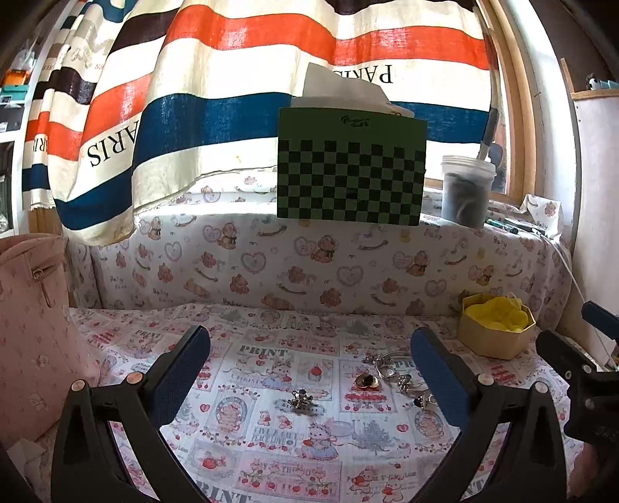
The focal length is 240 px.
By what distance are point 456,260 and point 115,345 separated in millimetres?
495

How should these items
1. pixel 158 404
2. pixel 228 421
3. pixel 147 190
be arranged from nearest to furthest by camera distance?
pixel 158 404
pixel 228 421
pixel 147 190

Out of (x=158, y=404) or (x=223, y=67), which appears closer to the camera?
(x=158, y=404)

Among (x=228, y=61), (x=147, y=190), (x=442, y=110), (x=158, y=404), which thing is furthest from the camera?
(x=442, y=110)

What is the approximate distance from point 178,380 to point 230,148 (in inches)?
11.14

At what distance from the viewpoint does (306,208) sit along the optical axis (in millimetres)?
271

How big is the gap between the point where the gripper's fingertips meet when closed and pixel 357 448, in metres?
0.118

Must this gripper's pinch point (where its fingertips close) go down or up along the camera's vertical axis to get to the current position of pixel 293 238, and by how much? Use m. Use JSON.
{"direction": "up", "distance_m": 0.060}

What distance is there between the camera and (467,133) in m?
0.279

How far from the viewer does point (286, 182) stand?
26.1 cm

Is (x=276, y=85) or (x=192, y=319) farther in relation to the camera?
(x=192, y=319)

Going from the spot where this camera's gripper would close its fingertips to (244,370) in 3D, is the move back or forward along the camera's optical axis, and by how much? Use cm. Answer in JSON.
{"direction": "forward", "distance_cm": 8.8}

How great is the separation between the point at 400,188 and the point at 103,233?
443mm

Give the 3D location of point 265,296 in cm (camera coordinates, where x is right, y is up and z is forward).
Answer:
(-6.2, -5.5, 33.6)

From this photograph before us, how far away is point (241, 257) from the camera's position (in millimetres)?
321

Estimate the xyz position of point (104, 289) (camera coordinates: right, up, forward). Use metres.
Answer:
(-0.404, -0.062, 0.341)

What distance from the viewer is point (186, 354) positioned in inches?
3.13

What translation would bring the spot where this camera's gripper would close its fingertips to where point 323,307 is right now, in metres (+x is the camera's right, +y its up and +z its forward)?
(0.023, -0.036, 0.210)

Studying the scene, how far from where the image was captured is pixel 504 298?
0.893 ft

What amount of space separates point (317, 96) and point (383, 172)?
0.406ft

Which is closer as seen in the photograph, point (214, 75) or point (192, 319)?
point (214, 75)

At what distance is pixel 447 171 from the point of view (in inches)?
11.90

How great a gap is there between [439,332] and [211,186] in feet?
1.463

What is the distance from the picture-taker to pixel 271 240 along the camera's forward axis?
1.017 ft

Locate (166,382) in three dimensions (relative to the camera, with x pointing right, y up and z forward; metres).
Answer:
(-0.049, -0.042, 0.063)

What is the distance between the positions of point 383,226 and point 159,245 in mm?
332

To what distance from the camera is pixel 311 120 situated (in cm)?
23.2
